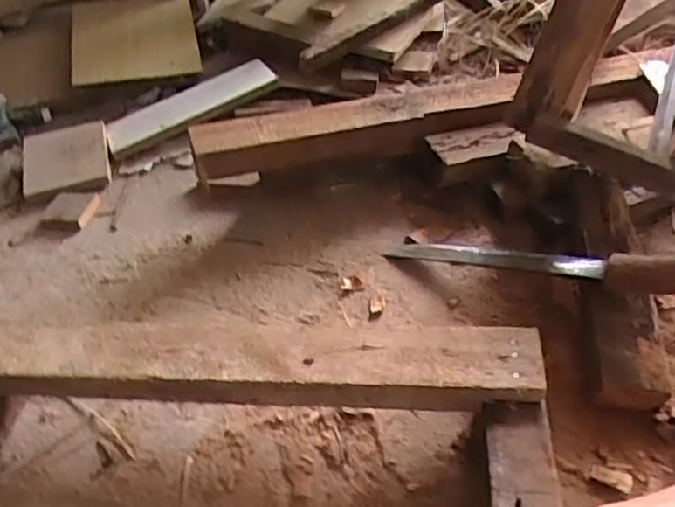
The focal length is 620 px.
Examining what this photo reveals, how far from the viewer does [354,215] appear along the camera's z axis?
0.756 metres

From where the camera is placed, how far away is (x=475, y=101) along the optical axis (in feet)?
2.573

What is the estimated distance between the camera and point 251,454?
1.793ft

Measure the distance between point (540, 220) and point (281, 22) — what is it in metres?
0.532

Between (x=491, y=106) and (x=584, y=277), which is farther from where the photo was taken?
(x=491, y=106)

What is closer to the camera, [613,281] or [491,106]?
[613,281]

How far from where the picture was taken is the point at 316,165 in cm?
75.2

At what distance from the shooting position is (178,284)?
70.7 centimetres

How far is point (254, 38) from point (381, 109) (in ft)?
1.262

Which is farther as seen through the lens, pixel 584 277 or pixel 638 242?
pixel 638 242

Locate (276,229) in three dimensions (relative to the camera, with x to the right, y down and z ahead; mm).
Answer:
(-74, -29, 751)

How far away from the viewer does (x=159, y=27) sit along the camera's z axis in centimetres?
108.4

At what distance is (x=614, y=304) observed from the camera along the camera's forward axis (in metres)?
0.564

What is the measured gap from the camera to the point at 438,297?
66.8 centimetres

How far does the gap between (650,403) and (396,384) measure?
0.227 m

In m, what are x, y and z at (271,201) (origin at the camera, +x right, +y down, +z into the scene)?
(-0.083, -0.065, 0.775)

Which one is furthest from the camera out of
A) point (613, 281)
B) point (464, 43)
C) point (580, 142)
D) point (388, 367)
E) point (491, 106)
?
point (464, 43)

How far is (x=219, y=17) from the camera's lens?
104.0 centimetres

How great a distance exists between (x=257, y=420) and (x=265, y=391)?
7.4 cm

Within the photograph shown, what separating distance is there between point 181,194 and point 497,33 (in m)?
0.582

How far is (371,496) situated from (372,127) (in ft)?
1.370

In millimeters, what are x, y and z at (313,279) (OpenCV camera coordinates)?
(-27, 29, 696)

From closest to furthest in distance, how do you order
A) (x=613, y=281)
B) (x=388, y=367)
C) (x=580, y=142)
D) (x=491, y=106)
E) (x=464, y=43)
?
(x=388, y=367) < (x=613, y=281) < (x=580, y=142) < (x=491, y=106) < (x=464, y=43)
